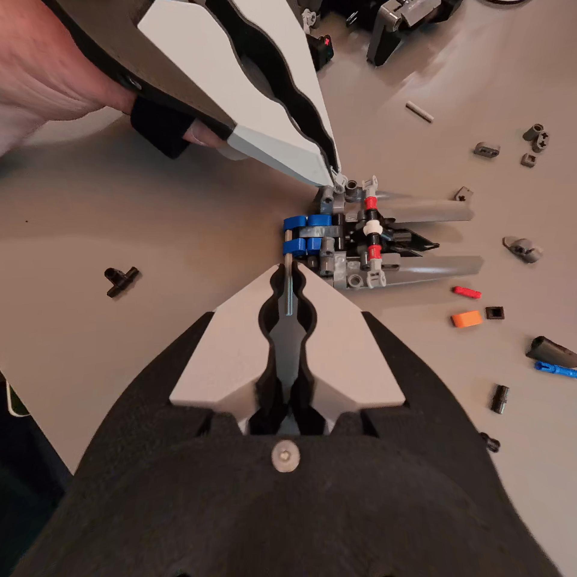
distance camera the spot at 133,499
In centimetres, please. Return JSON. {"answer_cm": 4.3}
what depth is the spot at 441,74 at
In centimetres, please. Return JSON. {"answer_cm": 19.1}
What distance is the red pin at 466,291 from the camera at in centimetres? Return JSON. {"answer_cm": 15.1}
Estimate how far from the lens the spot at 392,239 is. In centimetres, please. Return JSON. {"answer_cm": 14.6}
Estimate how far from the lens the black T-piece at 121,281 is. In centimetres, please. Return JSON. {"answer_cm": 15.7}
What's the depth of the blue connectors at 294,247 in this frame in centimetres? Return JSON. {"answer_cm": 14.6}
How far back from the lens is the spot at 430,292 in centimetres? Return JSON. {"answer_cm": 15.7}
